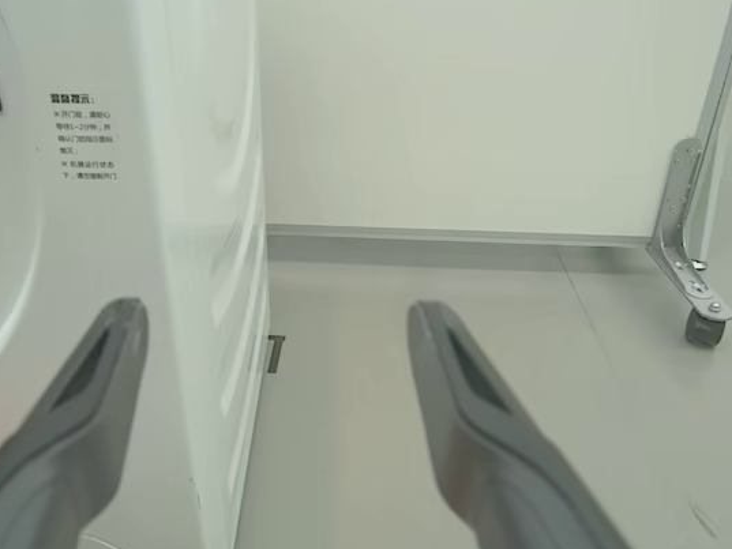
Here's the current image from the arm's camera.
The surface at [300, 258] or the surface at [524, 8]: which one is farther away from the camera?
surface at [300, 258]
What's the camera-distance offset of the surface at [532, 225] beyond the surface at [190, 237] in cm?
68.0
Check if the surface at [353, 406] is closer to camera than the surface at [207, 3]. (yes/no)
no
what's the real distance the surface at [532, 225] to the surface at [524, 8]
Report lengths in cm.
31.7
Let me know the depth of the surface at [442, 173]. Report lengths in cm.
103.6
